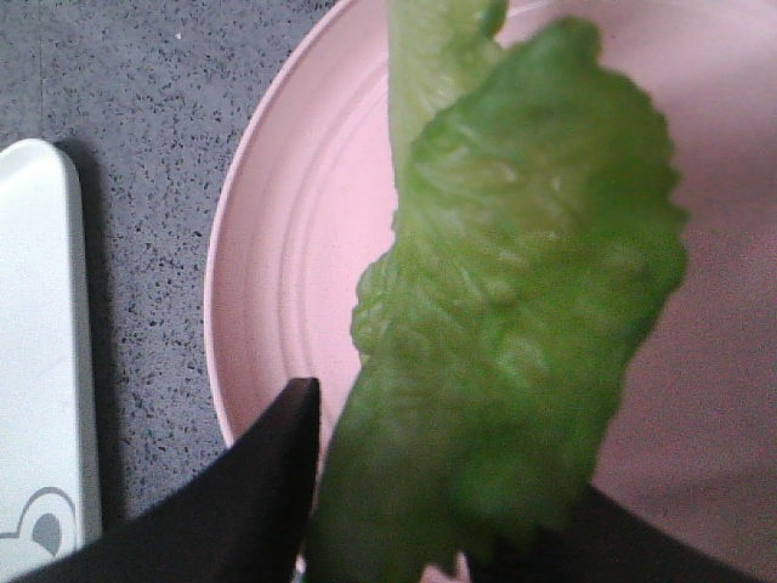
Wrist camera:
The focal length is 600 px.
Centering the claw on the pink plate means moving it 3 cm left and 2 cm up.
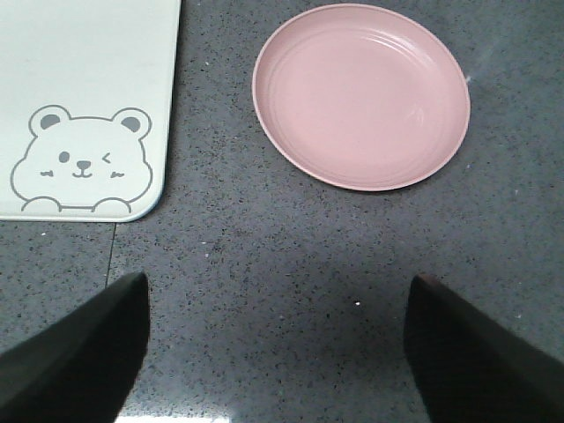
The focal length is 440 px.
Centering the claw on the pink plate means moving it 8 cm right and 1 cm up.
